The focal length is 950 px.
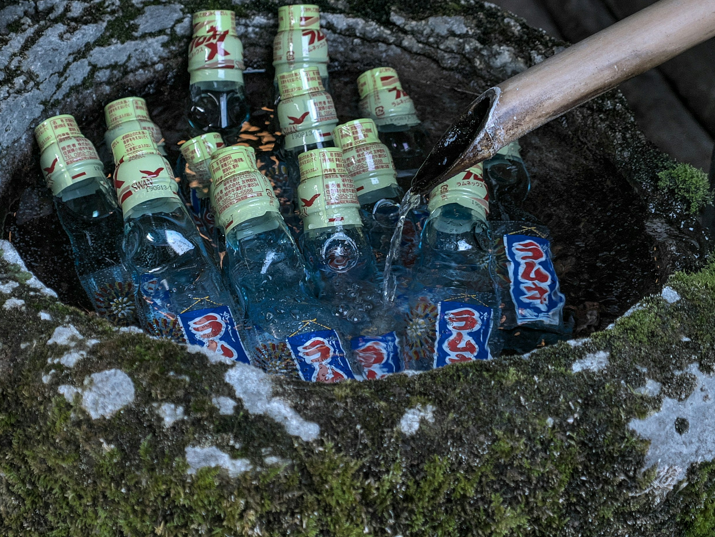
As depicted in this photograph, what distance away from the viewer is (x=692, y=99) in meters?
3.73

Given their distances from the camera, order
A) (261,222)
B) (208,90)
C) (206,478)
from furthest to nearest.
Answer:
(208,90), (261,222), (206,478)

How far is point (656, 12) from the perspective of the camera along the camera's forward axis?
168cm

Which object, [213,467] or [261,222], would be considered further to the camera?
[261,222]

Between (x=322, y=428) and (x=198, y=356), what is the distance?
9.0 inches

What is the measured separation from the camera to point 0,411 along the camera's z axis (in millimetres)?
1484

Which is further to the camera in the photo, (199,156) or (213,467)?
(199,156)

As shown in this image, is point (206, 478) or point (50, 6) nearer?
point (206, 478)

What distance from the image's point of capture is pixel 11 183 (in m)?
2.07

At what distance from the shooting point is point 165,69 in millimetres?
2378

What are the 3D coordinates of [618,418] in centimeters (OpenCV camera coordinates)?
(40, 23, 149)

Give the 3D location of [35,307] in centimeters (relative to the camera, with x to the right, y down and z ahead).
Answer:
(-53, 6, 153)

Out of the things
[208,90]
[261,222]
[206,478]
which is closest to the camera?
[206,478]

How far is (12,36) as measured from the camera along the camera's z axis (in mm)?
2170

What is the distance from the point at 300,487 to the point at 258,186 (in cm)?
67

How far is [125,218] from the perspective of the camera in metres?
1.95

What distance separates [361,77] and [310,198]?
20.2 inches

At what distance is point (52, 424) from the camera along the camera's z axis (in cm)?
144

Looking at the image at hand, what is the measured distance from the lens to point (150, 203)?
197 centimetres

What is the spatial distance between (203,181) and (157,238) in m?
0.22

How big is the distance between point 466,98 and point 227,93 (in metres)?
0.61

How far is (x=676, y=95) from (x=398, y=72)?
177cm

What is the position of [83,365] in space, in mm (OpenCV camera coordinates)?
(-421, 149, 1446)
